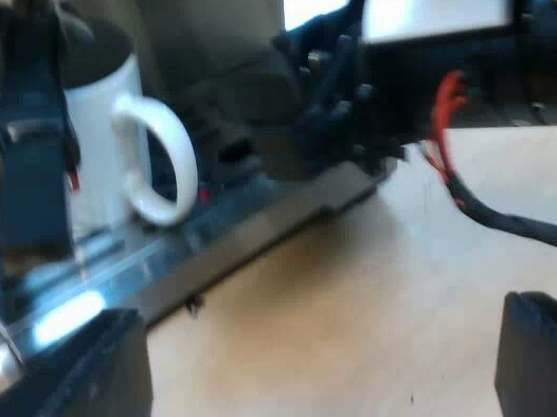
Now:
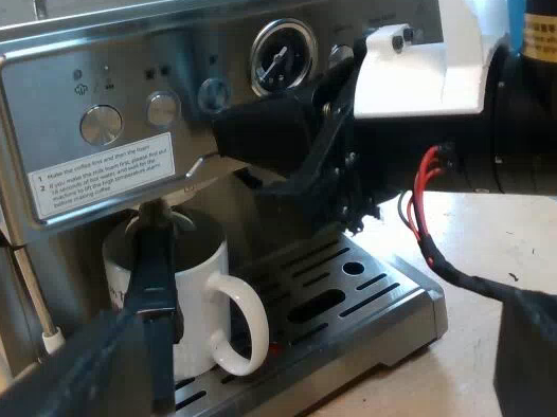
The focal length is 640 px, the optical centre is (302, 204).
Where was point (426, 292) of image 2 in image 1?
hidden
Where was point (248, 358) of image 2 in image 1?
[173, 202]
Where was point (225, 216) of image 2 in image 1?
[135, 34]
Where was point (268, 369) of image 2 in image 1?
[197, 215]
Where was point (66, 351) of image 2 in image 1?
on the gripper
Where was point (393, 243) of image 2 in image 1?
hidden
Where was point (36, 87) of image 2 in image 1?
out of view
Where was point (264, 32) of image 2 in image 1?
out of view
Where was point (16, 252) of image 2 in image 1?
out of view
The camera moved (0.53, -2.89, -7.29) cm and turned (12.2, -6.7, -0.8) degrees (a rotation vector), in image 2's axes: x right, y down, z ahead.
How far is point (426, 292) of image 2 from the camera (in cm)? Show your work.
Same point in image 1: hidden, so can't triangulate
Depth: about 53.2 cm
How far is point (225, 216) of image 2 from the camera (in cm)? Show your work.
Same point in image 1: (135, 34)
Lens distortion: small
With the camera's turn undone = (135, 34) rotated by (-12.2, 6.7, 0.8) degrees = (219, 175)
Shift in y = 175 - 216 = -41 px
Pixels from centre = 175 - 204 = -29 px
Depth = (focal length * move down - pixels from centre * move ahead) / shift = (640 * (-2.89) - (-29) * (-7.29)) / (-41) = (-1849.6 - 211.41) / (-41) = -2061.01 / (-41) = 50.3 cm
